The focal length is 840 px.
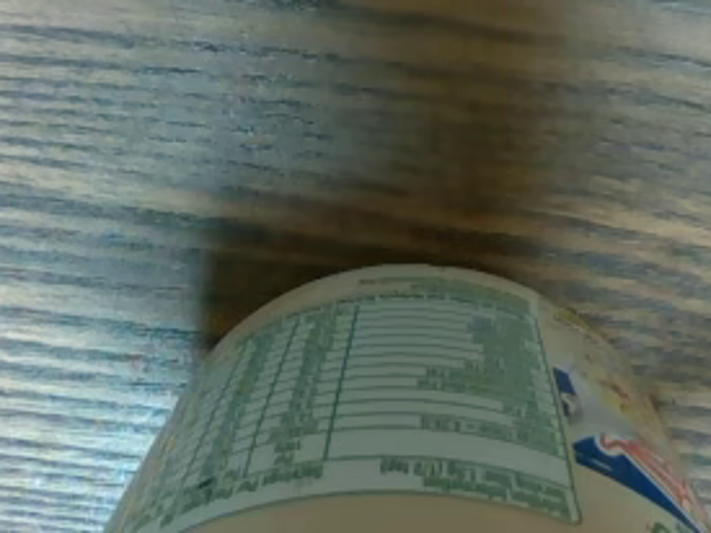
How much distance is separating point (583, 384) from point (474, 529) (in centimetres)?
2.9

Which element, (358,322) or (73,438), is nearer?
(358,322)

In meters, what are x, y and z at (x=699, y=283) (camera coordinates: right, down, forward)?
(0.045, 0.002, 0.106)

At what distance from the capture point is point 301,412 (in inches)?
3.04

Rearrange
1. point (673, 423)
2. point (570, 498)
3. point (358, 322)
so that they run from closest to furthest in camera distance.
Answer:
point (570, 498) → point (358, 322) → point (673, 423)

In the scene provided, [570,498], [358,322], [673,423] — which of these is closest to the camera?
[570,498]

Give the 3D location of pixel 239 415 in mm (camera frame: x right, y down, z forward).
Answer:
(-11, 14, 82)

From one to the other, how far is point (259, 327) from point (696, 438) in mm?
63

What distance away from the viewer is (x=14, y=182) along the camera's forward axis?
109 millimetres

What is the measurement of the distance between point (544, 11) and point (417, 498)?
0.192 feet

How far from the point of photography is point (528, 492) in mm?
66

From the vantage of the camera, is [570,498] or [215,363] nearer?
[570,498]

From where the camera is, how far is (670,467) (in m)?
0.08

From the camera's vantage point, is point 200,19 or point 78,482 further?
point 78,482

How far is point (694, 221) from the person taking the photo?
0.10 metres

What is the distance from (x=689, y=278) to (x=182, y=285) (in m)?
0.07

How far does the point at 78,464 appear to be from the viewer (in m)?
0.12

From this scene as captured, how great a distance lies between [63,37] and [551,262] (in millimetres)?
65

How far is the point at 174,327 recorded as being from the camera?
0.377 feet

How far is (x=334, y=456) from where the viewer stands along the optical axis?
0.07 meters

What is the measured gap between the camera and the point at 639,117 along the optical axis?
9.9 centimetres

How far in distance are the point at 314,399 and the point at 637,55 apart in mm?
55

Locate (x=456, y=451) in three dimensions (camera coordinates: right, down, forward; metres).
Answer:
(0.009, 0.015, 0.070)
